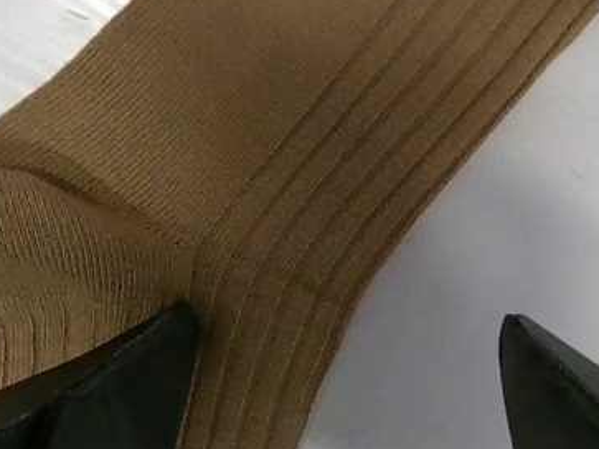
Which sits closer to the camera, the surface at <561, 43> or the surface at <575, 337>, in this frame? The surface at <561, 43>.
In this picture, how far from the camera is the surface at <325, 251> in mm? 149 mm.
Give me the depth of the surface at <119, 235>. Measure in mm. 141 mm.
